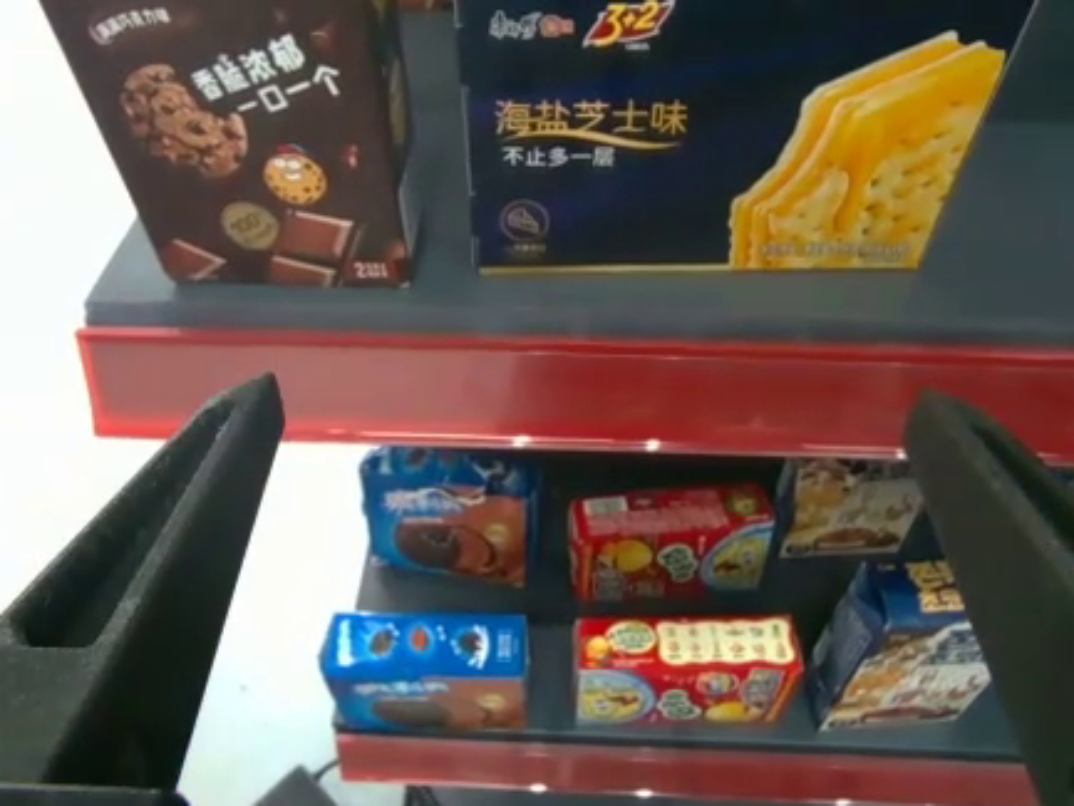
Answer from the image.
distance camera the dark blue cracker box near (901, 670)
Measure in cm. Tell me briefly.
The dark blue cracker box near (901, 670) has a depth from the camera of 51.1 centimetres.
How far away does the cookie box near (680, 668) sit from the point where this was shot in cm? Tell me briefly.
The cookie box near (680, 668) appears at a camera distance of 52.4 centimetres.
